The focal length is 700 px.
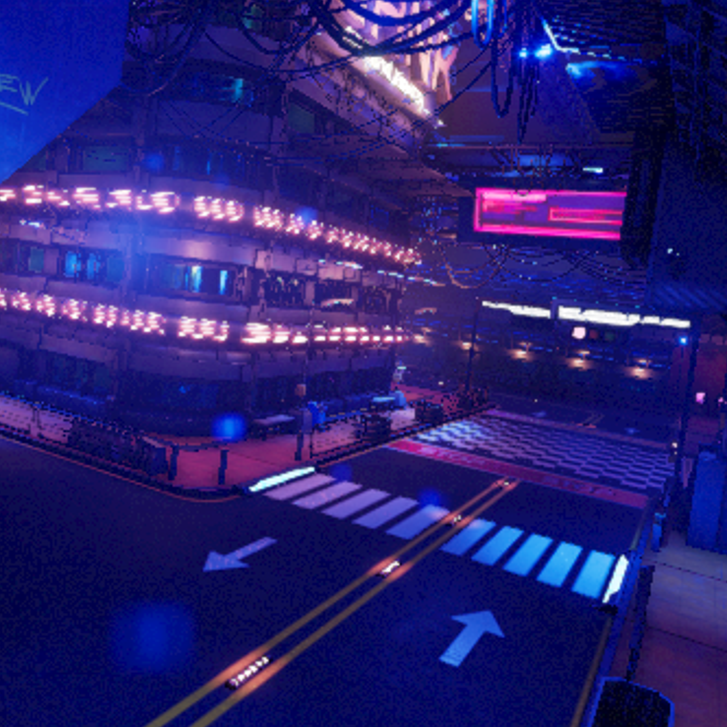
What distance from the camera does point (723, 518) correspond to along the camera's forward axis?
23.2 m

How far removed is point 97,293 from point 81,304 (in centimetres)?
77

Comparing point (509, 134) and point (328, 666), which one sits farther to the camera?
point (509, 134)

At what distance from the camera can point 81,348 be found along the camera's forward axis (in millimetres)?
28101

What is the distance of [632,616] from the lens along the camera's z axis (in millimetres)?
17073

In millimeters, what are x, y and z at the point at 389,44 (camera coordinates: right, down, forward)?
(534, -7280, 15569)

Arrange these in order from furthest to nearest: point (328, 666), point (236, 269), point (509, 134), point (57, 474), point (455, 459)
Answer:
point (509, 134), point (455, 459), point (236, 269), point (57, 474), point (328, 666)

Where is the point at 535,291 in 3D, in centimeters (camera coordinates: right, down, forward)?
(1559, -698, 6755)

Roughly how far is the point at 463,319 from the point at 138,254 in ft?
155

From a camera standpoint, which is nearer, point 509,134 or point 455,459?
point 455,459

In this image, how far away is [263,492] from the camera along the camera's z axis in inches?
880

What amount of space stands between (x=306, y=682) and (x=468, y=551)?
875cm

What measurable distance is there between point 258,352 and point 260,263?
12.3ft

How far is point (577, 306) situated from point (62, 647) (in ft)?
77.1

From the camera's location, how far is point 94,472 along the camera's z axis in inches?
847

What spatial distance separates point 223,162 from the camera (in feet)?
88.7

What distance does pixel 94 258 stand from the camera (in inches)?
1126

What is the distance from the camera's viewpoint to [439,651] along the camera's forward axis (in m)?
14.2

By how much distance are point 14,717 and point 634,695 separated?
29.9 feet

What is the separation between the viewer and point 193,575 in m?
15.5

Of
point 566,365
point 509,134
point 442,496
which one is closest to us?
point 442,496

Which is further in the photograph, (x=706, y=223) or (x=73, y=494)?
(x=706, y=223)

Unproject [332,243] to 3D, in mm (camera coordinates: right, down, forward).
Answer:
(-1598, -5733, 32660)
